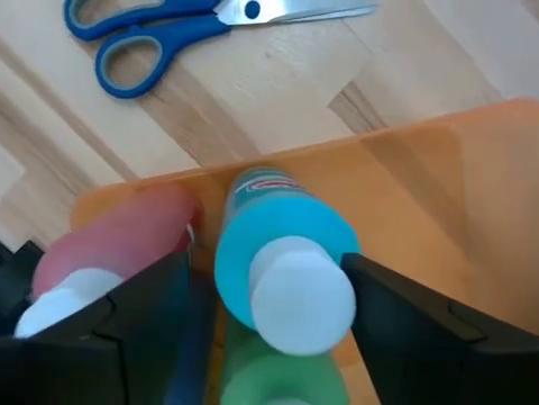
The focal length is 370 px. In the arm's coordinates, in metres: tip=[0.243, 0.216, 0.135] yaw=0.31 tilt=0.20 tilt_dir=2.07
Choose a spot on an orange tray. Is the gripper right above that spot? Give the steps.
Orange tray: at (456, 180)
Spot straight below the gripper: (268, 267)
Offset right in the image ≈ 0.140 m
Offset up in the image ≈ 0.012 m
Image right, in the arm's axes = (cos(yaw), sin(yaw)) = (cos(0.31), sin(0.31)) = (0.952, 0.305)
Image up, in the arm's axes = (-sin(yaw), cos(yaw)) = (-0.305, 0.952)
Move = offset right × image right + offset up × image up = 0.140 × (0.952, 0.305) + 0.012 × (-0.305, 0.952) = (0.130, 0.054) m
New position = tip + move = (0.243, 0.216) + (0.130, 0.054) = (0.373, 0.270) m
Distance to move = √(0.130² + 0.054²) = 0.141 m
Lined up (within 0.02 m)? 0.141 ≥ 0.02, so no
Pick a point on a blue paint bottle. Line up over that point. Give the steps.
Blue paint bottle: at (282, 264)
Spot straight below the gripper: (268, 267)
Offset right in the image ≈ 0.003 m
Offset up in the image ≈ 0.006 m
Image right, in the arm's axes = (cos(yaw), sin(yaw)) = (cos(0.31), sin(0.31)) = (0.952, 0.305)
Image up, in the arm's axes = (-sin(yaw), cos(yaw)) = (-0.305, 0.952)
Move = offset right × image right + offset up × image up = 0.003 × (0.952, 0.305) + 0.006 × (-0.305, 0.952) = (0.001, 0.007) m
New position = tip + move = (0.243, 0.216) + (0.001, 0.007) = (0.244, 0.223) m
Distance to move = √(0.001² + 0.007²) = 0.007 m
Lined up before the move (within 0.02 m)? 0.007 < 0.02, so yes
